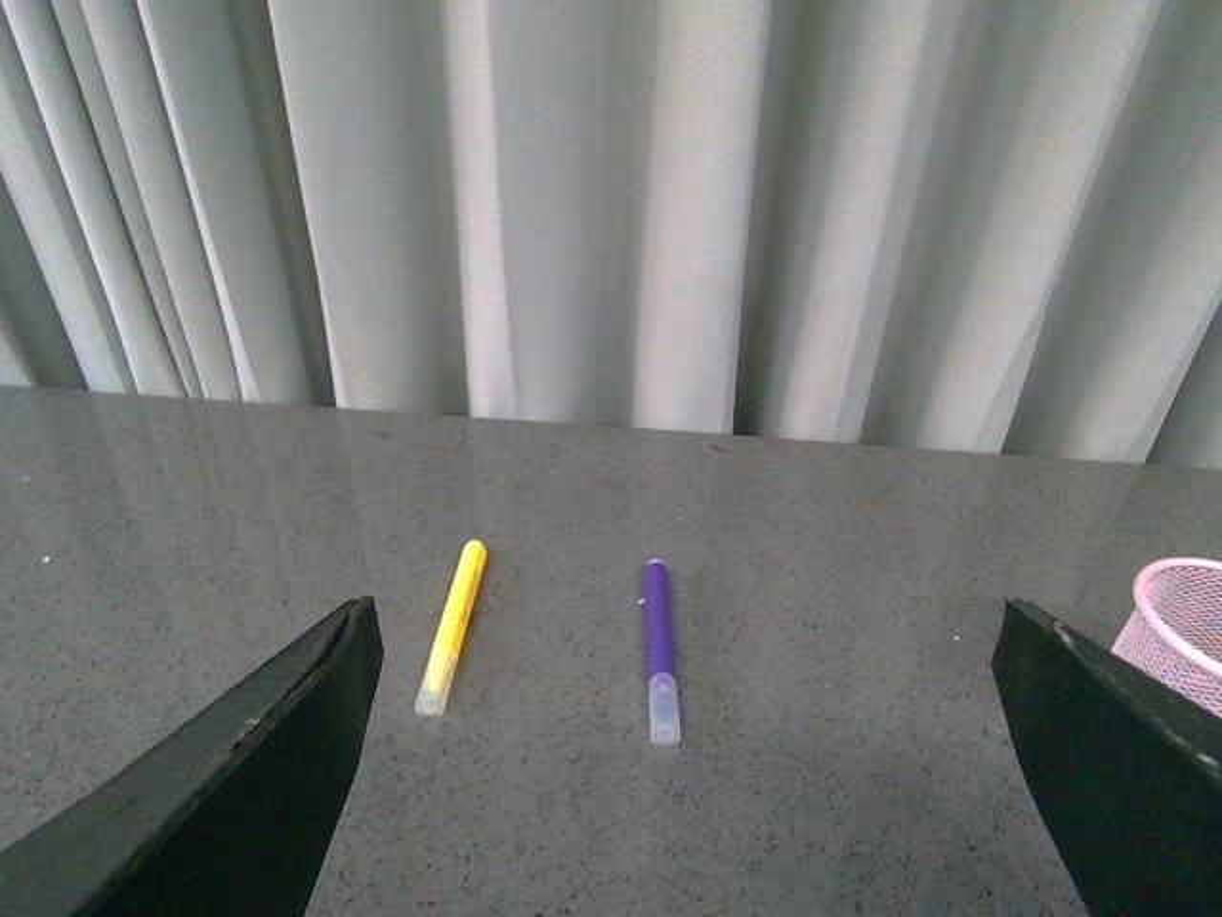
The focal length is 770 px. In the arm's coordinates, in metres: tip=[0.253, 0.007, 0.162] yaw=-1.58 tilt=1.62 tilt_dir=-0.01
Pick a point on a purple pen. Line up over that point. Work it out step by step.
Purple pen: at (659, 648)
Going straight down, the gripper lands: below the picture
Gap right in the picture: about 0.026 m
Gap up in the picture: about 0.258 m
Picture right, in the arm's axes = (cos(yaw), sin(yaw)) = (cos(-1.58), sin(-1.58)) = (-0.009, -1.000)
Picture up, in the arm's axes = (-sin(yaw), cos(yaw)) = (1.000, -0.009)
Move = gap right * picture right + gap up * picture up = 0.026 * (-0.009, -1.000) + 0.258 * (1.000, -0.009) = (0.258, -0.028) m
Target = tip + move = (0.253, 0.007) + (0.258, -0.028) = (0.511, -0.021) m
Length of the move = sqrt(0.258^2 + (-0.028)^2) = 0.260 m
Lined up before moving (within 0.02 m)? 0.260 >= 0.02, so no
